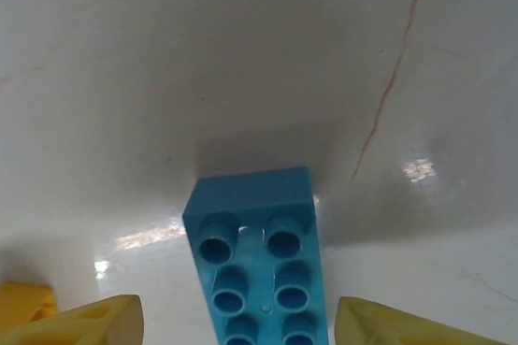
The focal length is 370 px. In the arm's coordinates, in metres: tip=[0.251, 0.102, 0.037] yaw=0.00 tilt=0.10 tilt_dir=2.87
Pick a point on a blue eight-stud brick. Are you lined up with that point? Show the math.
Blue eight-stud brick: pixel (255, 212)
Where the gripper would land: (240, 313)
Offset right in the image ≈ 0.003 m
Offset up in the image ≈ 0.028 m
Image right, in the arm's axes = (cos(yaw), sin(yaw)) = (cos(0.00), sin(0.00)) = (1.000, 0.000)
Image up, in the arm's axes = (-sin(yaw), cos(yaw)) = (0.000, 1.000)
Move = offset right * image right + offset up * image up = 0.003 * (1.000, 0.000) + 0.028 * (0.000, 1.000) = (0.003, 0.028) m
Target = tip + move = (0.251, 0.102) + (0.003, 0.028) = (0.254, 0.130) m
Distance to move = sqrt(0.003^2 + 0.028^2) = 0.028 m
Lined up (within 0.02 m)? 0.028 >= 0.02, so no
